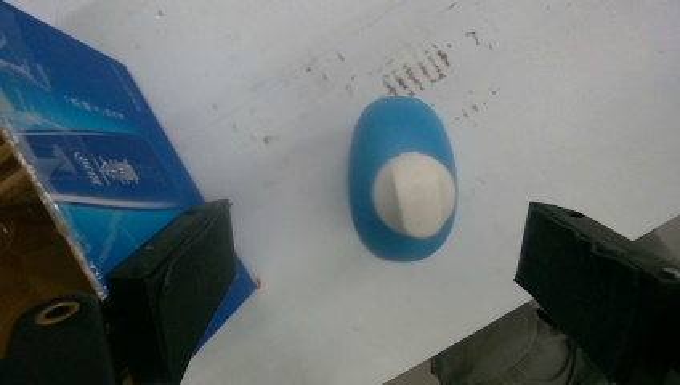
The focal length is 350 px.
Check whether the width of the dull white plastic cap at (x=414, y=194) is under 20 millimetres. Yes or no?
no
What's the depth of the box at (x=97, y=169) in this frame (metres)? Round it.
0.20 metres
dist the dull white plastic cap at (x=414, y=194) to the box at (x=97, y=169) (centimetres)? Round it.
19 centimetres
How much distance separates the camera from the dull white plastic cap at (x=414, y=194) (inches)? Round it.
5 inches
